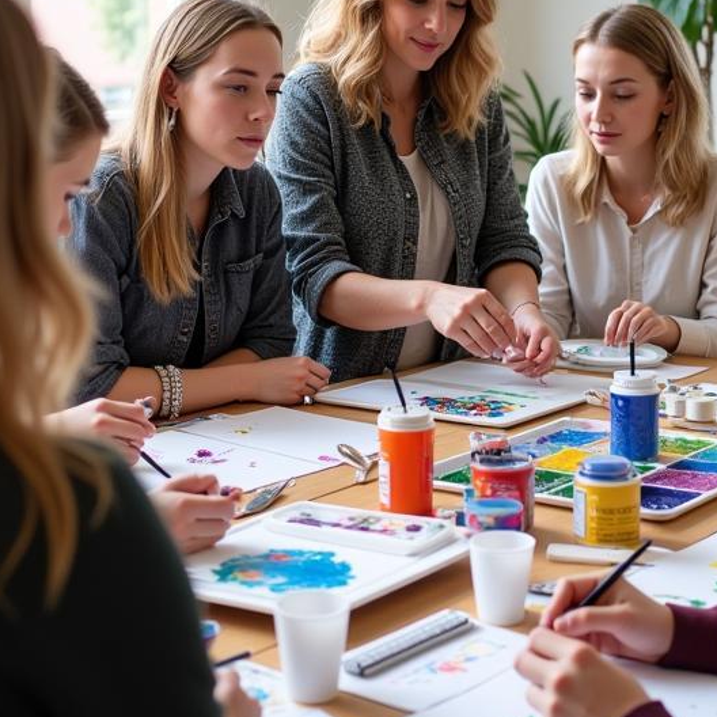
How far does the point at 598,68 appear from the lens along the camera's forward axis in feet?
10.00

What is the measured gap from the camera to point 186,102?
2.55 meters

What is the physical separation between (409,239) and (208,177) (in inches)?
18.4

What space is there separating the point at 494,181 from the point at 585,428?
2.96ft

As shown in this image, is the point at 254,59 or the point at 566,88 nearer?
the point at 254,59

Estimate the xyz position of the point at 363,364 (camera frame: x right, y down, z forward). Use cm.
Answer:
(1, 1, 287)

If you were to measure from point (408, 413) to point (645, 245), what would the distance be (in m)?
1.30

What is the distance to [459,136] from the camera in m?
3.01

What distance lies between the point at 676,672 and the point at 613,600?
3.5 inches

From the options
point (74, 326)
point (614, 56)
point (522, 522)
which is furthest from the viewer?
point (614, 56)

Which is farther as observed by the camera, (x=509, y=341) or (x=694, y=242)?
(x=694, y=242)

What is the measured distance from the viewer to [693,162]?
10.1 ft

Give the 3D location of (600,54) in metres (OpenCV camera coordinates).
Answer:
(0.46, -0.58, 3.04)

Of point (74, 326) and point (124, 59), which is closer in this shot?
point (74, 326)

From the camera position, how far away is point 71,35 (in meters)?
4.41

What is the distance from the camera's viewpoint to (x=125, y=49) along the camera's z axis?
14.9ft

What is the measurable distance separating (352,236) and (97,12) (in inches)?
73.2

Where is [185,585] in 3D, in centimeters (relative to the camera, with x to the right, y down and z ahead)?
(-10, 13, 93)

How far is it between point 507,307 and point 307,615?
5.45 ft

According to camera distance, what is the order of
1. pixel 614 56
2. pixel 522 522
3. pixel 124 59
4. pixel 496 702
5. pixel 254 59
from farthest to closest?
pixel 124 59, pixel 614 56, pixel 254 59, pixel 522 522, pixel 496 702

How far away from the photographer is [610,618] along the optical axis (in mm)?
1421

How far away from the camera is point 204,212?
2641 mm

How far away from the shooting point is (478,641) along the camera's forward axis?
152cm
